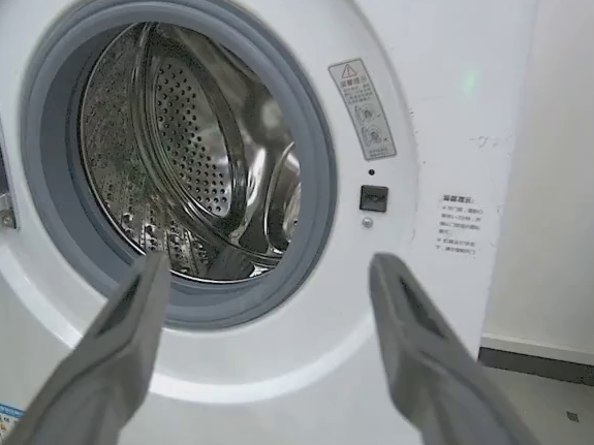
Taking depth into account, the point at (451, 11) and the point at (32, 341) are 0.563 m apart.
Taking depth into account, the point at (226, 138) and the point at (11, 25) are 0.418 m apart.
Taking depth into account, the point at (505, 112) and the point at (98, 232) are 0.459 m apart.
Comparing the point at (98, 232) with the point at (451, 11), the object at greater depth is the point at (98, 232).
